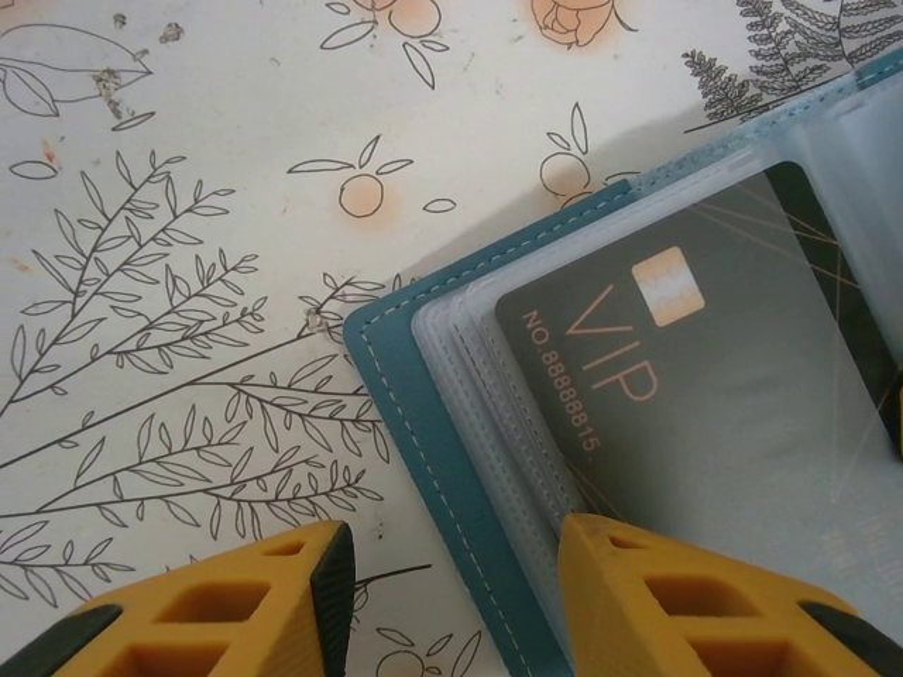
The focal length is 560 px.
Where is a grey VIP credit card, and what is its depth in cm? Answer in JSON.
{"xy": [710, 349], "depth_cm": 9.3}
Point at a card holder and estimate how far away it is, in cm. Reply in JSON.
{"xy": [431, 349], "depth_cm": 9.8}
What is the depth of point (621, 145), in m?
0.110
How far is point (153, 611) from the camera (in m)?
0.063
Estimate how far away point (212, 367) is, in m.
0.099
